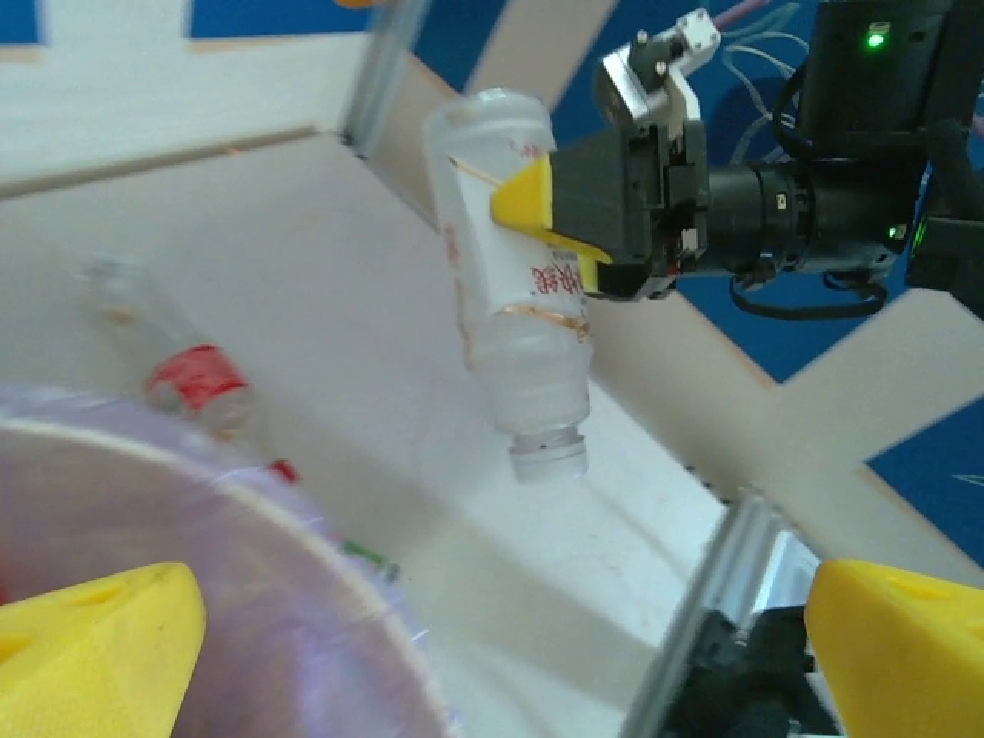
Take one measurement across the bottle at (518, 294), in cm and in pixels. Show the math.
True span ≈ 19.5 cm
Edges: (479, 94), (554, 477)
Span in the image = √((554 − 479)² + (477 − 94)²) = 390 px
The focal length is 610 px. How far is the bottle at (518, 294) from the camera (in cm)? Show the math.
Depth = focal length × true span / span in the image = 610 × 19.5 / 390 = 30.5 cm
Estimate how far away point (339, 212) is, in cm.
72.6
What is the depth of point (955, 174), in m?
0.254
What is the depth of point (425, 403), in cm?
61.2
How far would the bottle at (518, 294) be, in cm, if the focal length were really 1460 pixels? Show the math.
Depth = focal length × true span / span in the image = 1460 × 19.5 / 390 = 73.0 cm
